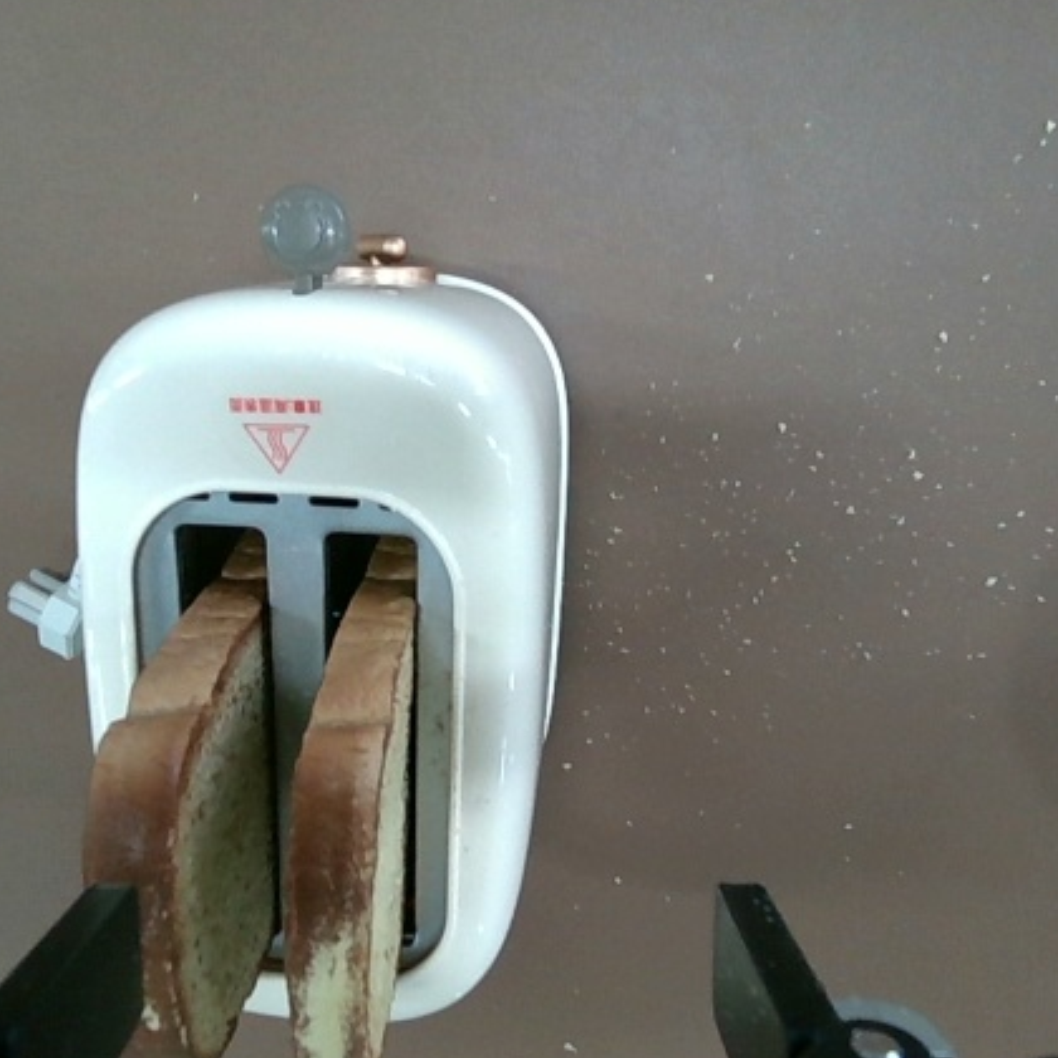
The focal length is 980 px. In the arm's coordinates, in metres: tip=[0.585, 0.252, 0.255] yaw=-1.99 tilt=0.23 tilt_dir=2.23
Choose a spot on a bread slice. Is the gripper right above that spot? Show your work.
Bread slice: pixel (346, 840)
Going straight down, the gripper lands at: (495, 659)
Gap right in the picture ≈ -0.024 m
Gap up in the picture ≈ -0.010 m
Picture right, in the arm's axes = (cos(yaw), sin(yaw)) = (cos(-1.99), sin(-1.99)) = (-0.407, -0.913)
Picture up, in the arm's axes = (-sin(yaw), cos(yaw)) = (0.913, -0.407)
Move = gap right × picture right + gap up × picture up = -0.024 × (-0.407, -0.913) + (-0.010) × (0.913, -0.407) = (0.001, 0.026) m
Target = tip + move = (0.585, 0.252) + (0.001, 0.026) = (0.586, 0.278) m
Distance to move = √(0.001² + 0.026²) = 0.026 m
Lined up (within 0.02 m)? 0.026 ≥ 0.02, so no
